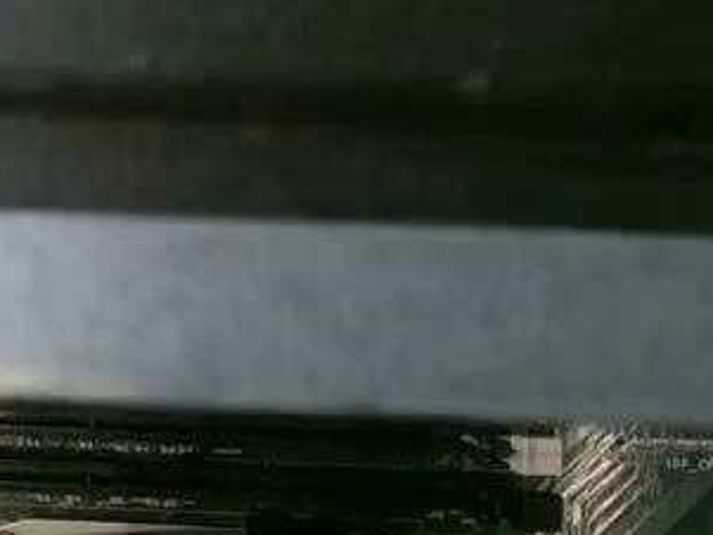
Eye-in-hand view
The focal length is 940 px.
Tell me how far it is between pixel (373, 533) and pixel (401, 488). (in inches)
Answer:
0.4 in
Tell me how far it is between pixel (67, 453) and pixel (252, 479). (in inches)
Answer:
1.4 in
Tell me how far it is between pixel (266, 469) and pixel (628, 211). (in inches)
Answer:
6.0 in
